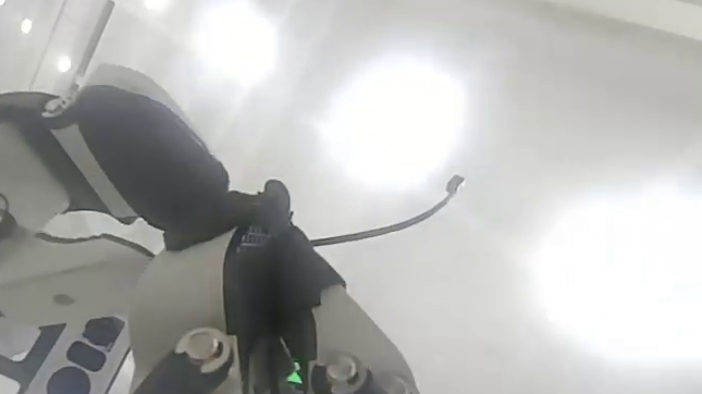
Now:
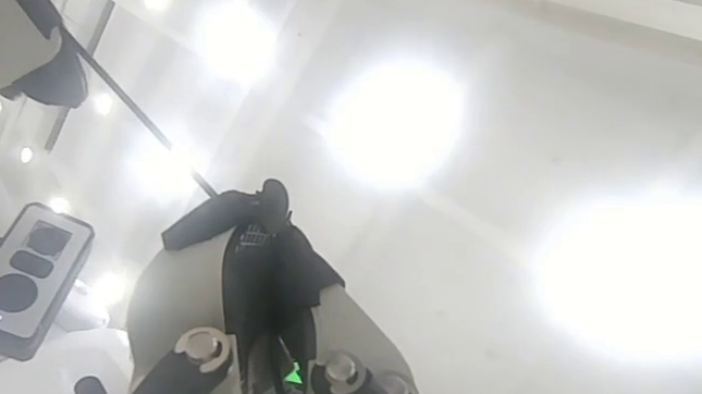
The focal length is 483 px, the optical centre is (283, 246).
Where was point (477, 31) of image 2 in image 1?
[477, 30]
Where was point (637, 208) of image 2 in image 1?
[637, 208]
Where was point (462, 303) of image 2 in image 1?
[462, 303]
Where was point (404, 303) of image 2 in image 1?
[404, 303]
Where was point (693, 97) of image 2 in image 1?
[694, 97]
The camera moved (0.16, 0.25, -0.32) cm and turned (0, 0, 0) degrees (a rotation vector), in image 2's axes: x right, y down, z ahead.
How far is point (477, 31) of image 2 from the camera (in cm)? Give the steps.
In image 1: (477, 30)
Lens distortion: small
Without the rotation = (477, 30) rotated by (0, 0, 0) degrees = (477, 30)
Disparity in y = 30 - 31 = -1 px, too small to triangulate
Depth ≈ 346.3 cm
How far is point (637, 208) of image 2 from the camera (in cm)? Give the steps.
In image 1: (637, 208)
Lens distortion: small
Without the rotation = (637, 208) rotated by (0, 0, 0) degrees = (637, 208)
Disparity in x = 637 - 637 = 0 px, too small to triangulate
Depth ≈ 272.6 cm
